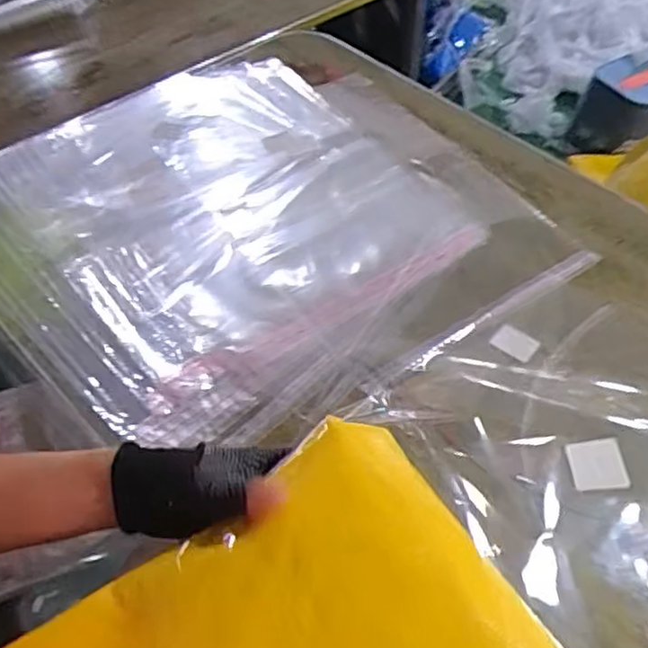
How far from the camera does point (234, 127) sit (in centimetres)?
87.0

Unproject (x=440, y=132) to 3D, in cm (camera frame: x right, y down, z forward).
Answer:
(14.6, -24.0, 86.5)

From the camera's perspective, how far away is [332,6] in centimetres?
107.5

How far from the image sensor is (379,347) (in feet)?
2.109

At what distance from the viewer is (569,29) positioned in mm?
1706

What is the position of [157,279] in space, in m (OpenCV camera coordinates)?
(-0.169, -0.046, 0.707)

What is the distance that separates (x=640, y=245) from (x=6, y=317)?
65.8 centimetres

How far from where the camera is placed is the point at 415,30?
143.9 cm

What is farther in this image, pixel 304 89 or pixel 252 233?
pixel 304 89

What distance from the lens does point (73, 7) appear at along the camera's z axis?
3.559 ft

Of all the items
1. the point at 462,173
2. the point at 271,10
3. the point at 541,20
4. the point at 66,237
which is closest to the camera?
the point at 66,237

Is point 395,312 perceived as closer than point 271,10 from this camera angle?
Yes

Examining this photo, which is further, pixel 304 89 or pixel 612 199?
pixel 304 89

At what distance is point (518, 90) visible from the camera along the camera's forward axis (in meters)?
1.744

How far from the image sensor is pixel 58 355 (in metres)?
0.647

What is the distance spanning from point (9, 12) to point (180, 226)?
0.588 m

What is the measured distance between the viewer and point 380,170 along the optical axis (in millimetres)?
810

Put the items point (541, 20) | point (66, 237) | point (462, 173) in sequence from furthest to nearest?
point (541, 20) > point (462, 173) > point (66, 237)

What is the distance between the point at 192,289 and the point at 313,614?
40.7 cm

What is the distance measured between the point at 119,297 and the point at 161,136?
279mm

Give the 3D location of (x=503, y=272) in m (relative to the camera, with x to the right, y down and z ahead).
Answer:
(0.185, -0.053, 0.711)

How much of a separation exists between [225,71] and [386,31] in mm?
614

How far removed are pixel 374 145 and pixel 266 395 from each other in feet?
1.238
